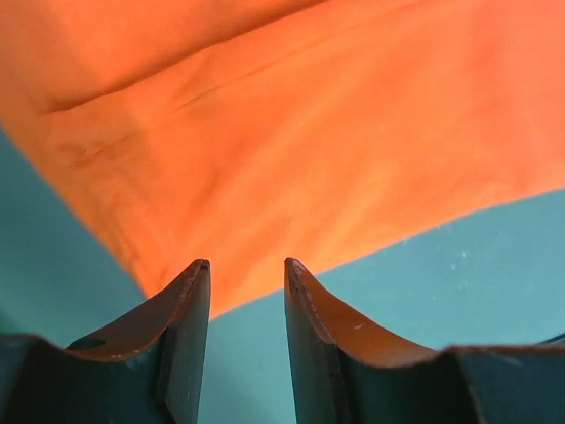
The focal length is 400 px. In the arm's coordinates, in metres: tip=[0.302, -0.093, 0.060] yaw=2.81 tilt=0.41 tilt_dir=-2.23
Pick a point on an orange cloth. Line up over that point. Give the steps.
Orange cloth: pixel (243, 119)
Going straight down, the gripper lands at: (235, 222)
Gap right in the image ≈ 0.004 m
Gap up in the image ≈ 0.048 m
Image right, in the arm's axes = (cos(yaw), sin(yaw)) = (cos(2.81), sin(2.81)) = (-0.946, 0.326)
Image up, in the arm's axes = (-sin(yaw), cos(yaw)) = (-0.326, -0.946)
Move = gap right · image right + gap up · image up = 0.004 · (-0.946, 0.326) + 0.048 · (-0.326, -0.946) = (-0.019, -0.044) m
Target = tip + move = (0.302, -0.093) + (-0.019, -0.044) = (0.283, -0.137) m
Distance to move = √((-0.019)² + (-0.044)²) = 0.048 m
Already lined up (within 0.02 m)? 0.048 ≥ 0.02, so no
